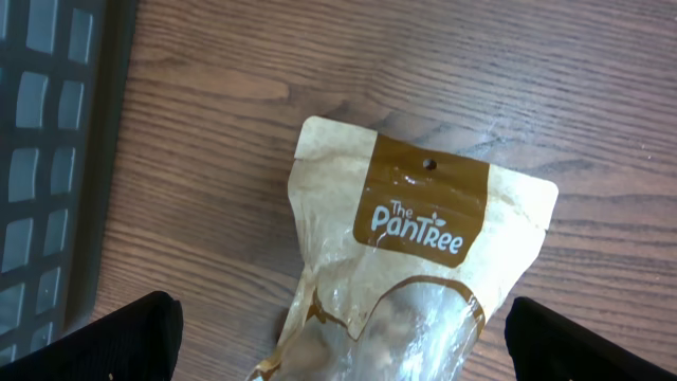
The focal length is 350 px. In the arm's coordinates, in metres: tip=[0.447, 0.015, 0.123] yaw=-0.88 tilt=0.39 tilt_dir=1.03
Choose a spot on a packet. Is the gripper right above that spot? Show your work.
Packet: at (424, 221)
Going straight down, the gripper lands at: (359, 240)
Error right in the picture ≈ 0.034 m
Error up in the picture ≈ 0.010 m
Picture right, in the arm's axes = (cos(yaw), sin(yaw)) = (cos(-0.88), sin(-0.88)) = (0.637, -0.771)
Picture up, in the arm's axes = (-sin(yaw), cos(yaw)) = (0.771, 0.637)
Move = error right * picture right + error up * picture up = 0.034 * (0.637, -0.771) + 0.010 * (0.771, 0.637) = (0.029, -0.020) m
New position = tip + move = (0.447, 0.015) + (0.029, -0.020) = (0.476, -0.005) m
Length of the move = sqrt(0.029^2 + (-0.020)^2) = 0.035 m
Lined up (within 0.02 m)? 0.035 >= 0.02, so no
